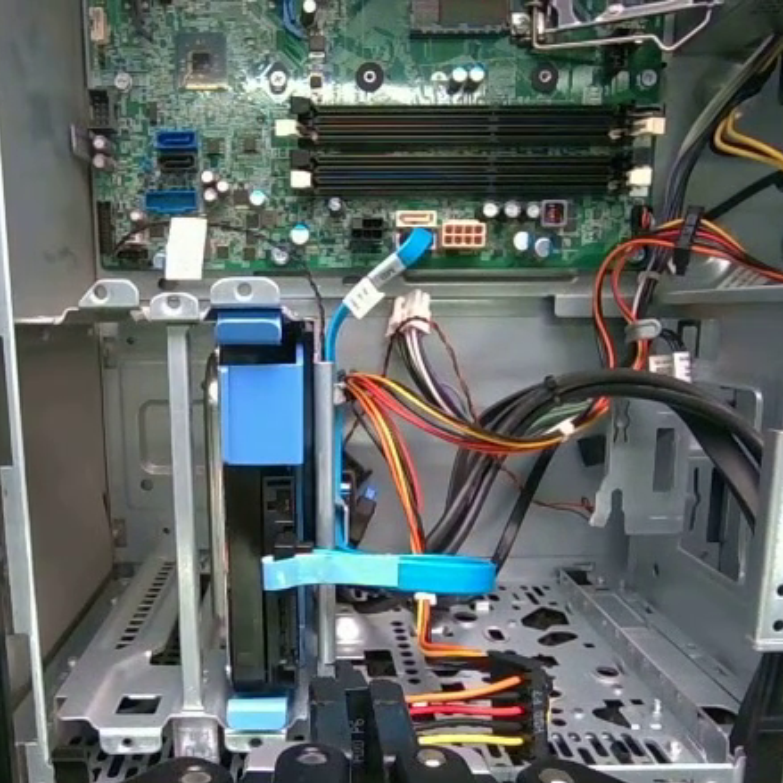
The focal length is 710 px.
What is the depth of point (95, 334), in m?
0.324
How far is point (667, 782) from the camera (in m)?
0.189
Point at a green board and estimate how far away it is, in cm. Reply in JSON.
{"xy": [141, 45], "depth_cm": 29.7}
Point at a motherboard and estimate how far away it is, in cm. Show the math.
Location: (329, 129)
Endpoints: (86, 137), (651, 137)
Apparent size = 651 − 86 = 565 px
True size ≈ 23.9 cm
Depth = focal length × true size ÷ apparent size = 710 × 23.9 ÷ 565 = 30.0 cm
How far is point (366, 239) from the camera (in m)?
0.309
